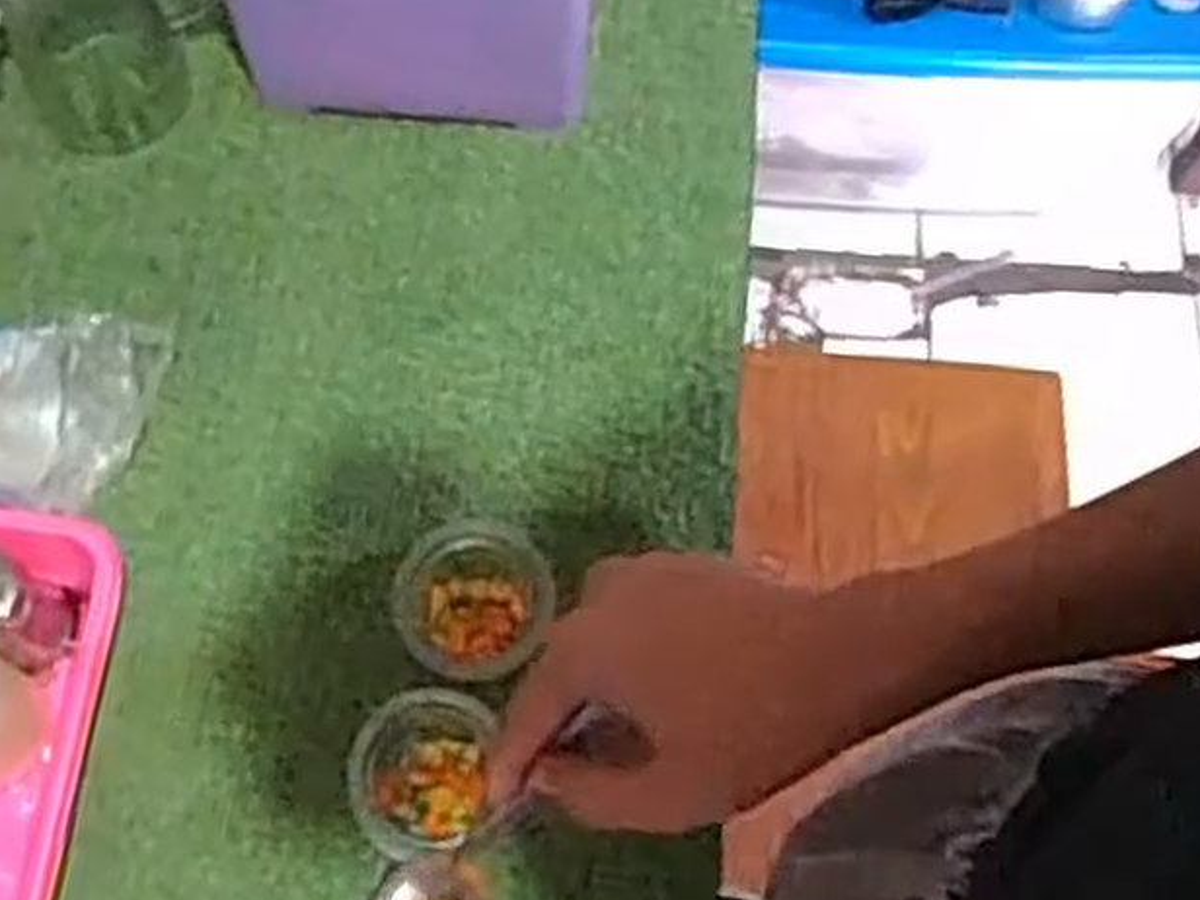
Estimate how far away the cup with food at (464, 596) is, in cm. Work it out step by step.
Endpoints: (391, 603), (555, 603)
Real size: about 6.7 cm
Size in pixels = 555 - 391 = 164 px
Focal length: about 1560 px
Distance = focal length * real size / size in pixels = 1560 * 6.7 / 164 = 63.7 cm
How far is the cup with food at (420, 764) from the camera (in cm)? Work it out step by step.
Endpoints: (420, 686), (420, 858)
Real size: about 6.7 cm
Size in pixels = 858 - 686 = 172 px
Distance = focal length * real size / size in pixels = 1560 * 6.7 / 172 = 60.8 cm
